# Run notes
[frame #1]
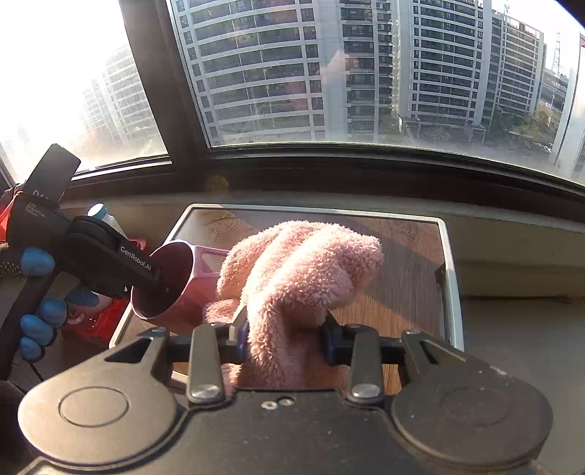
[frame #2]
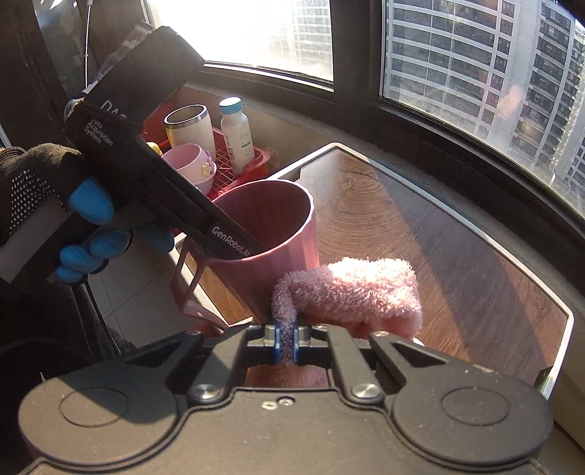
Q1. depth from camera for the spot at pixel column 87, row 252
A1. 133 millimeters

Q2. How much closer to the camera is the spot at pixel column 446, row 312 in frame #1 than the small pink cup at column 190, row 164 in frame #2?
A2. 163 millimeters

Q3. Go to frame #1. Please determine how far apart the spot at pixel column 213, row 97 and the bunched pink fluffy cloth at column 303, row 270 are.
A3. 398 millimeters

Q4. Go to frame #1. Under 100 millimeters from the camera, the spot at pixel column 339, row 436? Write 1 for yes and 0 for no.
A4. 1

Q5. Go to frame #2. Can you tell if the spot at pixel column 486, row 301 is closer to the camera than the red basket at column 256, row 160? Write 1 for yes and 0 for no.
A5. 1

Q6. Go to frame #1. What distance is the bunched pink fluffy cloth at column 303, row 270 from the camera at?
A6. 108 millimeters

